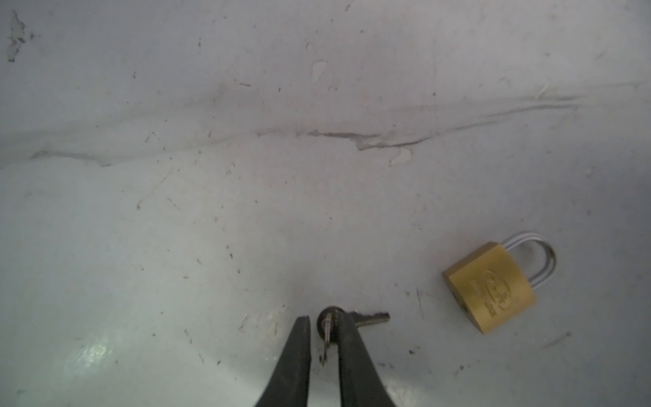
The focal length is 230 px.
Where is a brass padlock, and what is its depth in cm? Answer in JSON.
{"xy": [489, 284], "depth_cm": 8.8}
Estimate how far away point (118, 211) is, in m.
0.118
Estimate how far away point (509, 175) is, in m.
0.099
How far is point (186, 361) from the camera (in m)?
0.110
